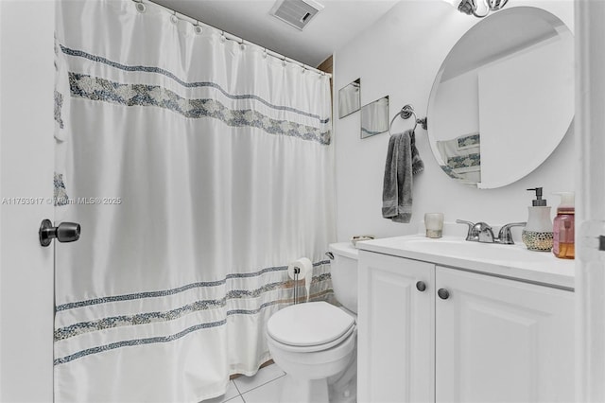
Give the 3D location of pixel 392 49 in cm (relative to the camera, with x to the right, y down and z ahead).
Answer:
(53, -89, 147)

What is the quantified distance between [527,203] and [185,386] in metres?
1.73

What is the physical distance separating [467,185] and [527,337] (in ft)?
2.28

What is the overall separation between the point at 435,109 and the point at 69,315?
1.89 meters

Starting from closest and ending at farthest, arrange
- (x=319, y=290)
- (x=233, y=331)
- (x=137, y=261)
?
(x=137, y=261) < (x=233, y=331) < (x=319, y=290)

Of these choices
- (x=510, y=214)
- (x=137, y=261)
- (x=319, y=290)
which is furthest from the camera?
(x=319, y=290)

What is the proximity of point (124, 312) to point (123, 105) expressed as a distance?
0.97 m

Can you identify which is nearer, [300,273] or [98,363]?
[98,363]

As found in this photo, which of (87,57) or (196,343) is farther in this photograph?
(196,343)

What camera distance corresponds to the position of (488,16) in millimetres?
1043

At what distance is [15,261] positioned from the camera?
0.41 m

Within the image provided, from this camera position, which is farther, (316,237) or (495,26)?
(316,237)

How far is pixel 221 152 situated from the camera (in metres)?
1.43

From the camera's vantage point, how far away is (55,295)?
1.02 m

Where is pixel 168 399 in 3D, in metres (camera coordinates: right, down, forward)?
(-0.64, 0.94, 1.19)

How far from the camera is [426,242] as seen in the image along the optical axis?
105 centimetres

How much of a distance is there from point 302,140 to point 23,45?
1.43 meters

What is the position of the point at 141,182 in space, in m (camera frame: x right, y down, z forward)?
(-0.78, -0.09, 1.21)

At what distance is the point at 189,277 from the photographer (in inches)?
51.6

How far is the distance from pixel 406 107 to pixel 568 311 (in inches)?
44.4

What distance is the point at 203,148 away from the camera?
4.55ft

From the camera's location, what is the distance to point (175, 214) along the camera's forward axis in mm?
1286

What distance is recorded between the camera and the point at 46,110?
0.55m
